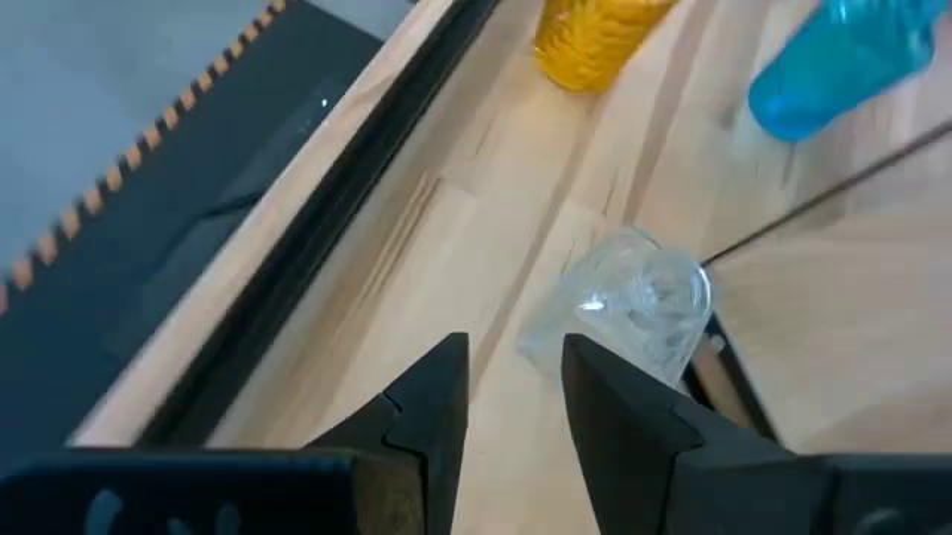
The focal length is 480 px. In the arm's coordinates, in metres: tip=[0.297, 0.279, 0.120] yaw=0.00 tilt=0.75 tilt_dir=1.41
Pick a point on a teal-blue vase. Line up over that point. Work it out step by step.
Teal-blue vase: pixel (860, 45)
Going straight down, the gripper lands at: (462, 416)
Gap right in the image ≈ 0.218 m
Gap up in the image ≈ 0.197 m
Image right, in the arm's axes = (cos(yaw), sin(yaw)) = (cos(0.00), sin(0.00)) = (1.000, 0.000)
Image up, in the arm's axes = (-sin(yaw), cos(yaw)) = (0.000, 1.000)
Move = gap right × image right + gap up × image up = 0.218 × (1.000, 0.000) + 0.197 × (0.000, 1.000) = (0.218, 0.197) m
New position = tip + move = (0.297, 0.279) + (0.218, 0.197) = (0.515, 0.476) m
Distance to move = √(0.218² + 0.197²) = 0.294 m
Already lined up (within 0.02 m)? 0.294 ≥ 0.02, so no
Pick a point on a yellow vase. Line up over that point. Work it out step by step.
Yellow vase: pixel (592, 31)
Going straight down, the gripper lands at: (462, 416)
Gap right in the image ≈ 0.067 m
Gap up in the image ≈ 0.203 m
Image right, in the arm's axes = (cos(yaw), sin(yaw)) = (cos(0.00), sin(0.00)) = (1.000, 0.000)
Image up, in the arm's axes = (-sin(yaw), cos(yaw)) = (0.000, 1.000)
Move = gap right × image right + gap up × image up = 0.067 × (1.000, 0.000) + 0.203 × (0.000, 1.000) = (0.067, 0.203) m
New position = tip + move = (0.297, 0.279) + (0.067, 0.203) = (0.364, 0.482) m
Distance to move = √(0.067² + 0.203²) = 0.214 m
Already lined up (within 0.02 m)? 0.214 ≥ 0.02, so no
